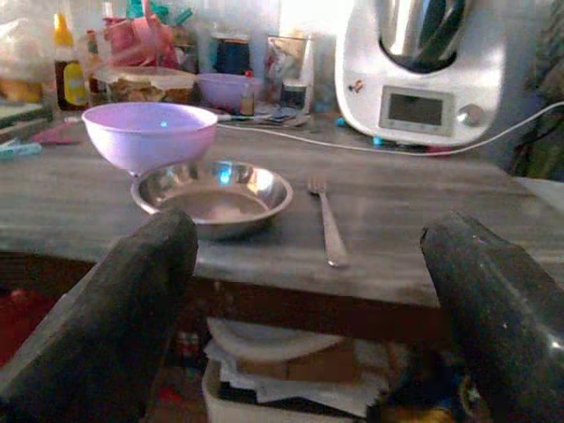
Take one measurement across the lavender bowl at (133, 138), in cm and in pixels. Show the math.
True size ≈ 12.3 cm
Edges: (90, 138), (214, 138)
Apparent size = 214 - 90 = 124 px
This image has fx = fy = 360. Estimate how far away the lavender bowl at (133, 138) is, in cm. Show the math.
Distance = focal length · true size / apparent size = 360 · 12.3 / 124 = 35.7 cm
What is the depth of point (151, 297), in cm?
7.0
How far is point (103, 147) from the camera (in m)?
0.359
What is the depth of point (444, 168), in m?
0.518
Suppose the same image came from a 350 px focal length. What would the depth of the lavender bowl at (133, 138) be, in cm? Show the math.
Distance = focal length · true size / apparent size = 350 · 12.3 / 124 = 34.7 cm
